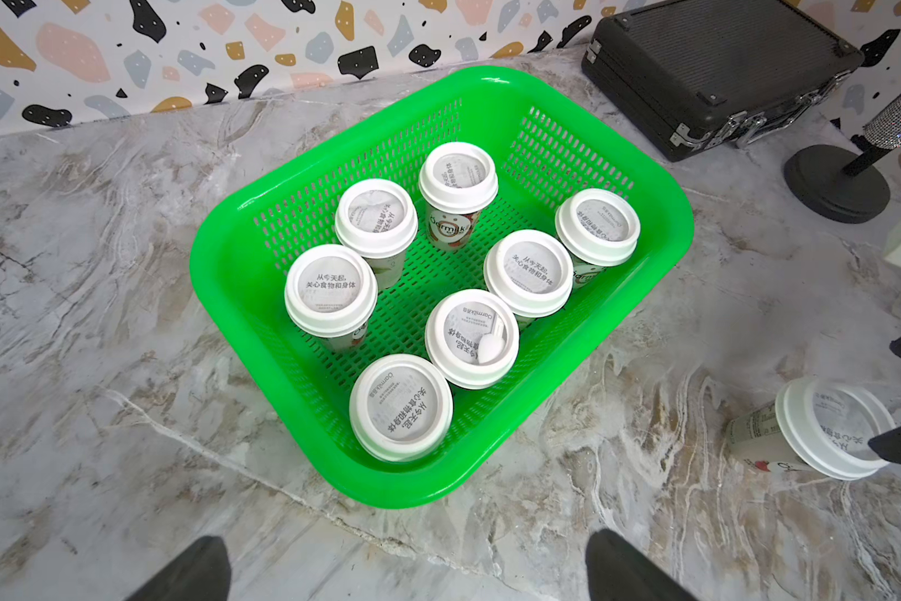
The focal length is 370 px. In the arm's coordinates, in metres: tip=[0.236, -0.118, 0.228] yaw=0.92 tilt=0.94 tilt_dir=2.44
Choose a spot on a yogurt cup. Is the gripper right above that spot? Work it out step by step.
Yogurt cup: pixel (329, 293)
Spot straight below the gripper: (387, 544)
Gap right in the image ≈ -0.051 m
Gap up in the image ≈ 0.162 m
Image right, in the arm's axes = (cos(yaw), sin(yaw)) = (cos(0.92), sin(0.92)) = (0.606, 0.796)
Image up, in the arm's axes = (-sin(yaw), cos(yaw)) = (-0.796, 0.606)
Move = gap right × image right + gap up × image up = -0.051 × (0.606, 0.796) + 0.162 × (-0.796, 0.606) = (-0.160, 0.058) m
Goal = tip + move = (0.236, -0.118) + (-0.160, 0.058) = (0.076, -0.060) m
Distance to move = √((-0.160)² + 0.058²) = 0.170 m
Lined up (within 0.02 m)? 0.170 ≥ 0.02, so no
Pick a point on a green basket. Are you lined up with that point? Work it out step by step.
Green basket: pixel (557, 152)
Spot straight below the gripper: (387, 544)
Gap right in the image ≈ 0.166 m
Gap up in the image ≈ 0.336 m
Image right, in the arm's axes = (cos(yaw), sin(yaw)) = (cos(0.92), sin(0.92)) = (0.606, 0.796)
Image up, in the arm's axes = (-sin(yaw), cos(yaw)) = (-0.796, 0.606)
Move = gap right × image right + gap up × image up = 0.166 × (0.606, 0.796) + 0.336 × (-0.796, 0.606) = (-0.167, 0.336) m
Goal = tip + move = (0.236, -0.118) + (-0.167, 0.336) = (0.069, 0.218) m
Distance to move = √((-0.167)² + 0.336²) = 0.375 m
Lined up (within 0.02 m)? 0.375 ≥ 0.02, so no
